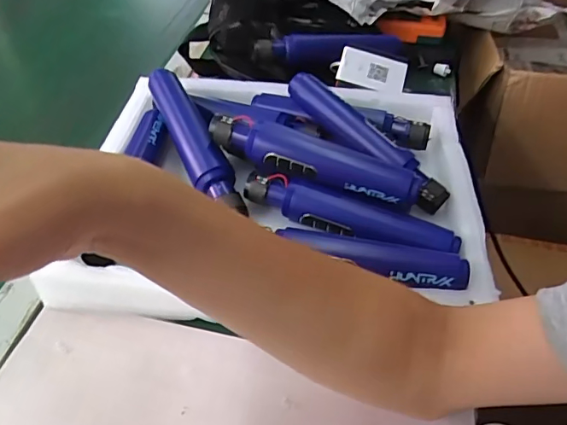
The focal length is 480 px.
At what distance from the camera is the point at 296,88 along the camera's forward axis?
0.489 metres

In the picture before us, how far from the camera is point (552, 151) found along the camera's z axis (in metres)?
0.707

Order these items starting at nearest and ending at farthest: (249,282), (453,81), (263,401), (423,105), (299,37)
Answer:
(249,282)
(263,401)
(423,105)
(299,37)
(453,81)

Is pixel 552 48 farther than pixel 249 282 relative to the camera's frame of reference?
Yes

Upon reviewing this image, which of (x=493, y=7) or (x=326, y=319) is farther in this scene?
(x=493, y=7)

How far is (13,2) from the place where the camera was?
0.883 meters

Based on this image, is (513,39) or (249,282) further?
(513,39)

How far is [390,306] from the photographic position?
287 mm

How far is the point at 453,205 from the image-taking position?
0.438 meters

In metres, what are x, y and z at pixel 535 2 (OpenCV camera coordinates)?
(0.391, -0.326, 0.741)

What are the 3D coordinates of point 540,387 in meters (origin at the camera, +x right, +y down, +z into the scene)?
(0.150, 0.102, 0.279)

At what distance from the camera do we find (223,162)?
0.441 meters

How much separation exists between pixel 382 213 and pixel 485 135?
46.7cm

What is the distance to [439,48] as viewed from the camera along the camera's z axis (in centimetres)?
72.0

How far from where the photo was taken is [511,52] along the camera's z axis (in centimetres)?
98.8

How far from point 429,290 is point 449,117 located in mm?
234

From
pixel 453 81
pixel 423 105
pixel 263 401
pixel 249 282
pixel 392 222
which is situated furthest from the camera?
pixel 453 81

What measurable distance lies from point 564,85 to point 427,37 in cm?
19.8

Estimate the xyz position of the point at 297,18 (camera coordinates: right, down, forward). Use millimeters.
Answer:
(20, -268, 667)

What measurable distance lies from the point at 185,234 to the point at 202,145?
0.240m

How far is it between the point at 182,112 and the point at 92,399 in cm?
26.3

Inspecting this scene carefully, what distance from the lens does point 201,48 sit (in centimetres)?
65.8

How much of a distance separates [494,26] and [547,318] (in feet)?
2.067
